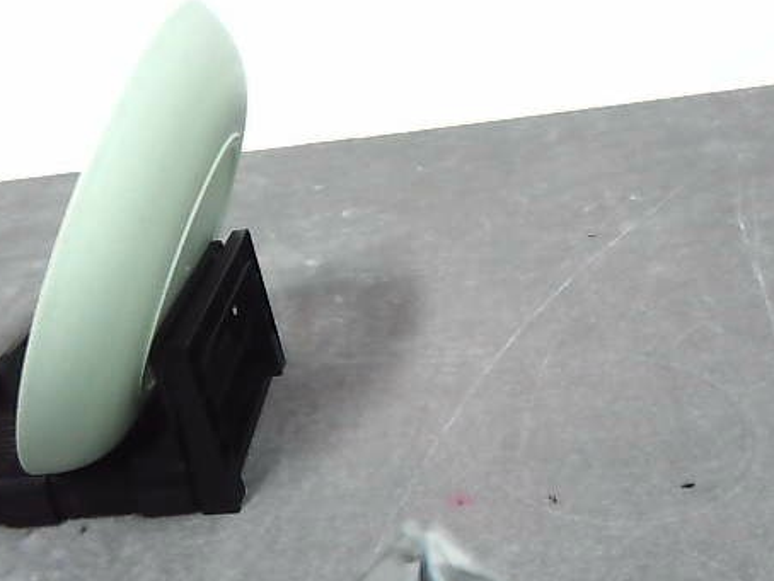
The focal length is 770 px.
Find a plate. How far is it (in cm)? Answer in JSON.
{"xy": [147, 207], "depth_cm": 23.6}
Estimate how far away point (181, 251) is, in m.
0.267
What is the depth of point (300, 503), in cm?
32.1
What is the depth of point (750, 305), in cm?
40.0
